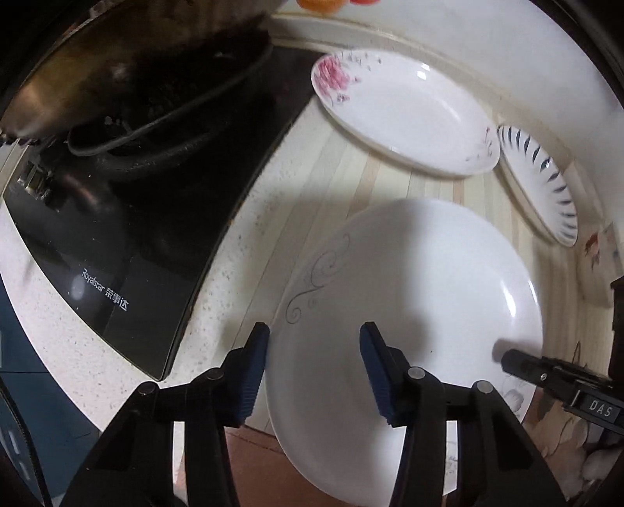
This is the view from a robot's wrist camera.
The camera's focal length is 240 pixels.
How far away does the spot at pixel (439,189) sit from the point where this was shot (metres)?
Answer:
0.182 metres
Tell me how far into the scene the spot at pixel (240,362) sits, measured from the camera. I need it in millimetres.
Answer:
82 millimetres
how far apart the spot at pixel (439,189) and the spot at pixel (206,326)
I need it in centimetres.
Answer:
21.2 centimetres
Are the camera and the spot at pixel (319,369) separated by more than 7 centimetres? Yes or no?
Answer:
Yes
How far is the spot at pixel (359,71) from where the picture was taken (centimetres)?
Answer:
21.4 centimetres
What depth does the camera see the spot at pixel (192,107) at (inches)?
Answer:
5.6 inches
